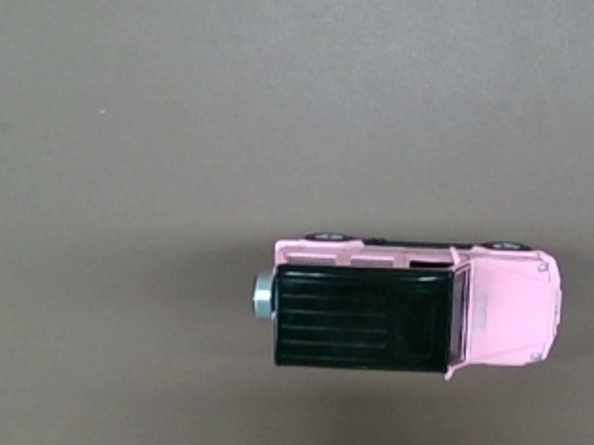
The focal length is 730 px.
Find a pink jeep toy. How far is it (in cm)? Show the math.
Position in the image: (349, 302)
Edges: (254, 298), (559, 314)
Size in the image = √((559 - 254)² + (314 - 298)²) = 305 px
Real size ≈ 13.0 cm
Distance from the camera = focal length × real size / size in the image = 730 × 13.0 / 305 = 31.1 cm
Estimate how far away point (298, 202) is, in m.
0.334
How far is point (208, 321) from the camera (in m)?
0.344
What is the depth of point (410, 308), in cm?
29.3
